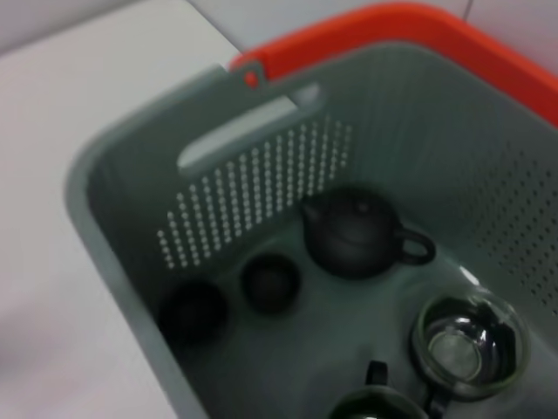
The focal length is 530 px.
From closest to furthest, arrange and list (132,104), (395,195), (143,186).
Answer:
(143,186) → (395,195) → (132,104)

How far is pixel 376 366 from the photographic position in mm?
373

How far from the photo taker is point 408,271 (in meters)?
0.435

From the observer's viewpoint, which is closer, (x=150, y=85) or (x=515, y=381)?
(x=515, y=381)

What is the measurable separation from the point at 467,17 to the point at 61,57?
0.425 metres

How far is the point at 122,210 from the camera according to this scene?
0.293m

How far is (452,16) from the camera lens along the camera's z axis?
0.334 meters

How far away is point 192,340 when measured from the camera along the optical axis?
0.390m

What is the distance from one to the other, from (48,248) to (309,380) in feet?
0.778

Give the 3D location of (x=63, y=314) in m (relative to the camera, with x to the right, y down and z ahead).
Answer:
(-0.168, 0.078, 0.405)

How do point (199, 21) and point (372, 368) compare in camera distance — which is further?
point (199, 21)

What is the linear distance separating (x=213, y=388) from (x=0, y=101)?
366 mm

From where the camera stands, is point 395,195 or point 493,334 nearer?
point 493,334

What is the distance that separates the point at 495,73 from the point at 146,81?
362mm

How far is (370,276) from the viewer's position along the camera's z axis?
0.420 meters

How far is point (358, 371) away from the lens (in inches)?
15.25

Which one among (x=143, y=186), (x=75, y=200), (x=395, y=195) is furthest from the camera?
(x=395, y=195)

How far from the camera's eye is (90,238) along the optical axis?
22.8 centimetres

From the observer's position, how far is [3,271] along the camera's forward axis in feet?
1.394

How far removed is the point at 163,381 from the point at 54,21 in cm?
50.5

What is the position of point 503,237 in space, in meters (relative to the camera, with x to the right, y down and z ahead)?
(0.159, 0.018, 0.387)

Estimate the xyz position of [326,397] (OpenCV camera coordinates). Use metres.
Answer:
(0.030, 0.131, 0.377)

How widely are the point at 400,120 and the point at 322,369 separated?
0.195 m
